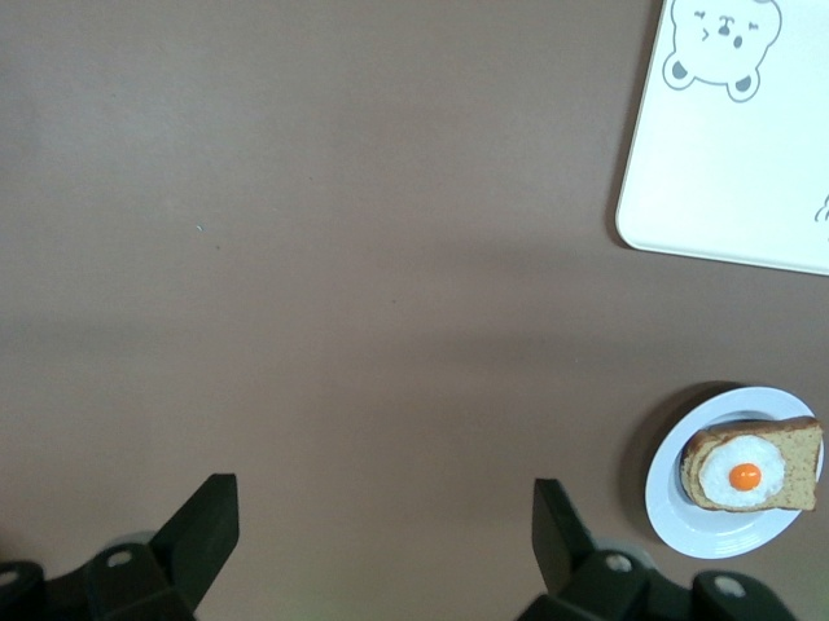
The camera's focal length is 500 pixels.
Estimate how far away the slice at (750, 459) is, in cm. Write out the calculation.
Physical size ≈ 10.6 cm
Edges: (750, 420), (752, 510)
Apparent size = sqrt((752 - 750)^2 + (510 - 420)^2) = 90 px
Distance = focal length * physical size / apparent size = 500 * 10.6 / 90 = 58.9 cm
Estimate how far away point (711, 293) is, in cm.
54.2
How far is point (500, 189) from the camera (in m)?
0.482
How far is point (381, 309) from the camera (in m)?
0.495
